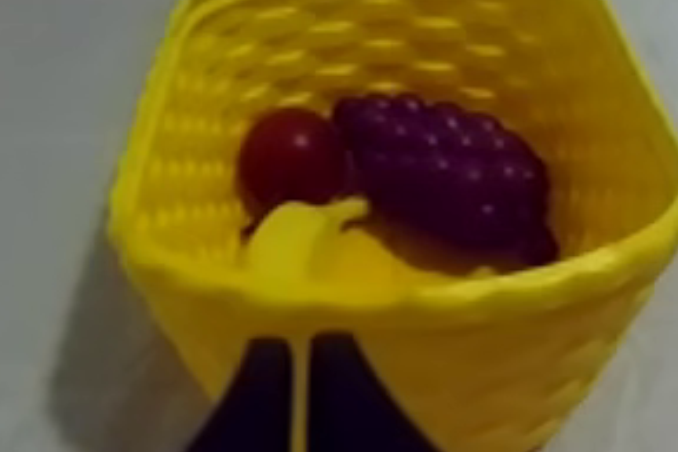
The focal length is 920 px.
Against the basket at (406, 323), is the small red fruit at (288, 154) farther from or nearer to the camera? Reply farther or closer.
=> farther
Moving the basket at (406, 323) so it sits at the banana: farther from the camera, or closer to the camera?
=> farther
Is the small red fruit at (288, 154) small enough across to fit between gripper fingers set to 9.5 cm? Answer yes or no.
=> yes
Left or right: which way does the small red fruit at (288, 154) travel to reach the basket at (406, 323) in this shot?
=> right
